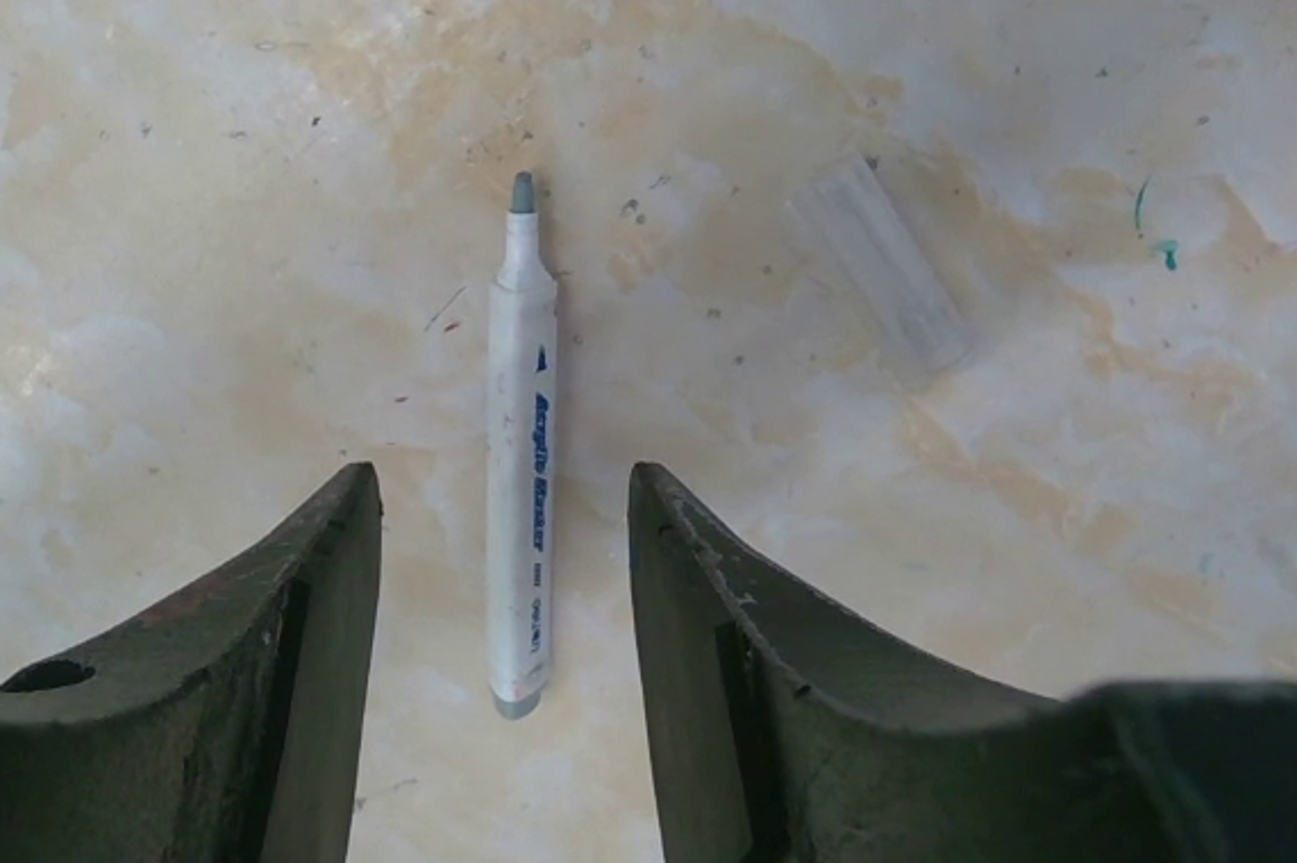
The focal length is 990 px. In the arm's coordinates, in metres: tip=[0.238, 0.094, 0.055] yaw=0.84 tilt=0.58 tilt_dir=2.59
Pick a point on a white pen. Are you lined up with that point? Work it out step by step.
White pen: at (521, 414)
Spot straight below the gripper: (532, 401)
Error right in the image ≈ -0.002 m
Error up in the image ≈ -0.002 m
Image right, in the arm's axes = (cos(yaw), sin(yaw)) = (cos(0.84), sin(0.84)) = (0.667, 0.745)
Image up, in the arm's axes = (-sin(yaw), cos(yaw)) = (-0.745, 0.667)
Move = error right × image right + error up × image up = -0.002 × (0.667, 0.745) + (-0.002) × (-0.745, 0.667) = (0.000, -0.003) m
New position = tip + move = (0.238, 0.094) + (0.000, -0.003) = (0.238, 0.091) m
Length of the move = √(0.000² + (-0.003)²) = 0.003 m
Lined up (within 0.02 m)? 0.003 < 0.02, so yes
